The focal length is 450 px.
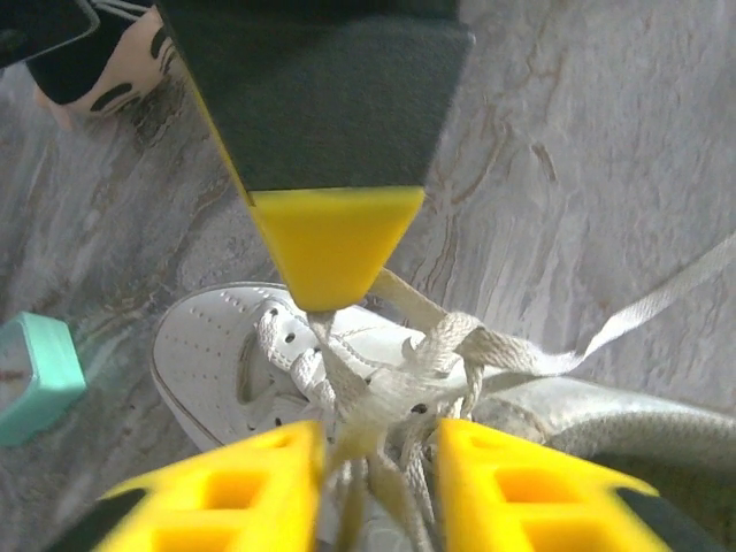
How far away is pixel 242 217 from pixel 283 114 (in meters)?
0.219

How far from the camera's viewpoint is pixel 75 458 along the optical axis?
0.882ft

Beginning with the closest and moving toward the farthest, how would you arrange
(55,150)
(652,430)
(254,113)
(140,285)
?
(254,113)
(652,430)
(140,285)
(55,150)

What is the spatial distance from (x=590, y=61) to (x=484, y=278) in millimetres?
130

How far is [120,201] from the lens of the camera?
326 millimetres

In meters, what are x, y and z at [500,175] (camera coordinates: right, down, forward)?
(0.066, -0.052, 0.232)

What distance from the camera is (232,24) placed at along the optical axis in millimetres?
65

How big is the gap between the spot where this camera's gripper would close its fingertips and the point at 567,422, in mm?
45

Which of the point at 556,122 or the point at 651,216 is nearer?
the point at 651,216

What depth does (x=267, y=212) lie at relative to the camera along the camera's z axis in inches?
3.30

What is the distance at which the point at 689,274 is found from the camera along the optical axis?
7.46 inches

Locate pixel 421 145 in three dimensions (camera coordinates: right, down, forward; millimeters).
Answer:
(9, -24, 82)

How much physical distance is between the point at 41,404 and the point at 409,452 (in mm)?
271

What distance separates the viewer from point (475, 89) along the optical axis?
0.253 m

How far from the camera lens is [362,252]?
97 millimetres

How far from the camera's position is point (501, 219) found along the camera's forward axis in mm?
225

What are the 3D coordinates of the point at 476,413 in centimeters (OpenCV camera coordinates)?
(2.4, 3.2, 10.7)

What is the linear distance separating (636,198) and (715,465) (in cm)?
13.7

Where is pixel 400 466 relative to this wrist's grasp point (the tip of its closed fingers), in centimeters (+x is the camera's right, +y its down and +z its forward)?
(0.4, 0.5, 0.3)

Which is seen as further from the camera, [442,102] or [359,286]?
[359,286]

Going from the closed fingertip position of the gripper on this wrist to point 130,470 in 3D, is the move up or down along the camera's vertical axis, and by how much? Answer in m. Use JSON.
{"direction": "down", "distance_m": 0.075}

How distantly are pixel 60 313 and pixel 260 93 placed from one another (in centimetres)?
31.8

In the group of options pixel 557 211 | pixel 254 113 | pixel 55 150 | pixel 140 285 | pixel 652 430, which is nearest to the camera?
pixel 254 113

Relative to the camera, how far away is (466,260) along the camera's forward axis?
0.225 meters

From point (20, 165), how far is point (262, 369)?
369 millimetres

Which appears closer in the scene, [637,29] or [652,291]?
[652,291]

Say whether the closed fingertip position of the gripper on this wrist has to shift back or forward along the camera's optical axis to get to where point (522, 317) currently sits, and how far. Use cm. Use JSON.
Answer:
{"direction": "forward", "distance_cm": 11.4}
